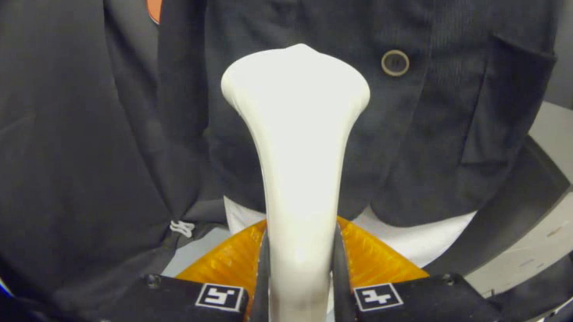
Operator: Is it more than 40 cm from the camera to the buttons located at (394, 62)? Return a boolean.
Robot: false
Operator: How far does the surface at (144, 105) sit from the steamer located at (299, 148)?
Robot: 85.6 cm
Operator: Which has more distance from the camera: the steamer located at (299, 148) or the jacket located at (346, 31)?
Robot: the jacket
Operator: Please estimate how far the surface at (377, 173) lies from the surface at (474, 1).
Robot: 20.2 cm
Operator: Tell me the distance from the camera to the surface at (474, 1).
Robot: 12.6 cm
